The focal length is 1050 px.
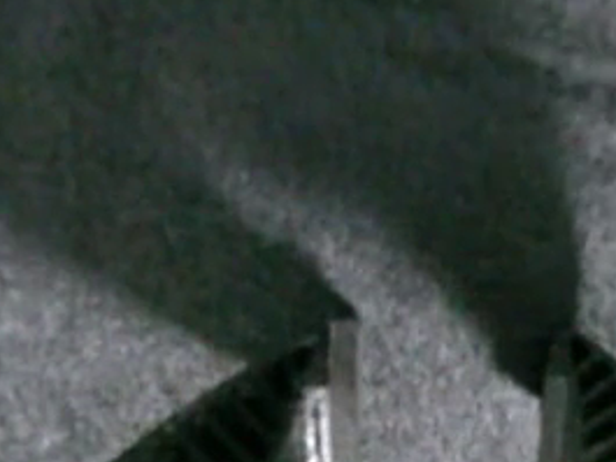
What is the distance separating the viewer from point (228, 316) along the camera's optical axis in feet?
0.421

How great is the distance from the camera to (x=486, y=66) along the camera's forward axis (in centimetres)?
11.2

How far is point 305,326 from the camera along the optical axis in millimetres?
128

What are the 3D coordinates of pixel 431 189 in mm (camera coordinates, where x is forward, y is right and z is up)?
(118, 14, 5)

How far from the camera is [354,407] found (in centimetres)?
12.9

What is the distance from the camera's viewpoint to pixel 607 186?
4.49 inches

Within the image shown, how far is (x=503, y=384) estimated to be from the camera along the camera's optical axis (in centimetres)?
12.9

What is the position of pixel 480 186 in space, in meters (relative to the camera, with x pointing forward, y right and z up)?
(0.117, 0.019, 0.005)

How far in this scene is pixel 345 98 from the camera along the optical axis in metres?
0.115

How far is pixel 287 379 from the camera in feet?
0.388

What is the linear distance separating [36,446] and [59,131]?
0.045 m

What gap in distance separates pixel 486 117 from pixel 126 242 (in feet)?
0.146

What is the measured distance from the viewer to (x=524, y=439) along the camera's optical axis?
13.5 centimetres

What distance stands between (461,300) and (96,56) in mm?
49

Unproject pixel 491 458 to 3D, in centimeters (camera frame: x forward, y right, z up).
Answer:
(13.6, 2.4, -3.0)

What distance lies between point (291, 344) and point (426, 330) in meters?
0.016
